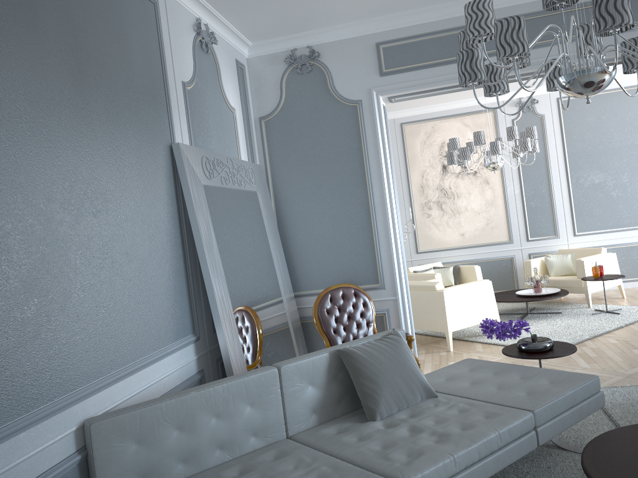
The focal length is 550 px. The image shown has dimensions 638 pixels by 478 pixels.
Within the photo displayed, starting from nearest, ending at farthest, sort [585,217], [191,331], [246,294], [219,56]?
[191,331]
[246,294]
[219,56]
[585,217]

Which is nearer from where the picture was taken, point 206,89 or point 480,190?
point 206,89

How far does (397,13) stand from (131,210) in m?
2.59

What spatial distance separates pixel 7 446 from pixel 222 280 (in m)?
1.48

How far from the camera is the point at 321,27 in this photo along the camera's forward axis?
4.12 meters

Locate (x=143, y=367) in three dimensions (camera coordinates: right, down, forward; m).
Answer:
(-0.76, 0.60, 2.39)

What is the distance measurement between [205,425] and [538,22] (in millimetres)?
3452

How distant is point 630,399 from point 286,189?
2697 mm

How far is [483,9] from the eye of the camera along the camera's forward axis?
2.14 m

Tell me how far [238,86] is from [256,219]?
1026 millimetres

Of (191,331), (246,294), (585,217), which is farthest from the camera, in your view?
(585,217)

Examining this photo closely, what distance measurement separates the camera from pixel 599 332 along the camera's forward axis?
16.4 feet

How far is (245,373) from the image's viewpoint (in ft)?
7.70

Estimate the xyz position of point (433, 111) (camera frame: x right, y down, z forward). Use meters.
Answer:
(1.57, -1.63, 7.61)

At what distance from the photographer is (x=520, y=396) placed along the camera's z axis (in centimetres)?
255

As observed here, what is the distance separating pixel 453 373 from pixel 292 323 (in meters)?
1.36

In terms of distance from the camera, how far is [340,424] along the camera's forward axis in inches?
96.7

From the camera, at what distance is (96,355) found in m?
2.10

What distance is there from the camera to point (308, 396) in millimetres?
2492

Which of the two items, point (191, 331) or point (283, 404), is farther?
point (191, 331)

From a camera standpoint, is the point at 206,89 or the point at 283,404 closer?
the point at 283,404

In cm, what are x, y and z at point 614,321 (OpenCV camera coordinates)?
(286, 89, 535)

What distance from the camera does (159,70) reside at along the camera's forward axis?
288 cm
